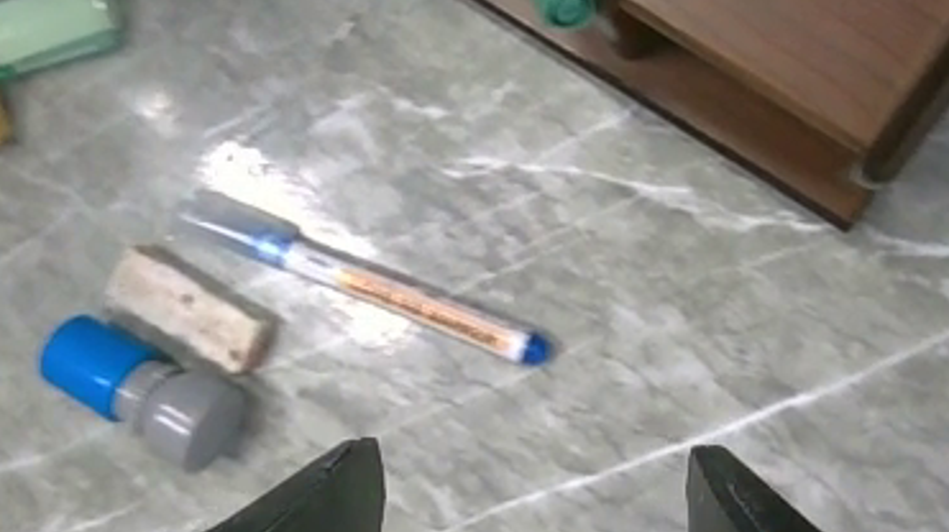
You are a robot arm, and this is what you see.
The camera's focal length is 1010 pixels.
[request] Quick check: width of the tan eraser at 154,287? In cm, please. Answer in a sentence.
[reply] The tan eraser at 154,287 is approximately 2.4 cm in width.
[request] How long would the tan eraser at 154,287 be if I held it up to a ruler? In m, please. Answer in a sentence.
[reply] Lengthwise, the tan eraser at 154,287 comes in at around 0.058 m.
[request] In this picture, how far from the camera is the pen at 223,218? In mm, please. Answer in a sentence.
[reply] The range from the camera to the pen at 223,218 is 341 mm.
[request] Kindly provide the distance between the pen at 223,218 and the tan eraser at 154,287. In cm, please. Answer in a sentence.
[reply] The real-world distance between the pen at 223,218 and the tan eraser at 154,287 is approximately 3.3 cm.
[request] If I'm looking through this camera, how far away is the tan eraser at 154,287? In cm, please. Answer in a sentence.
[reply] In camera coordinates, the tan eraser at 154,287 has a depth of 34.1 cm.
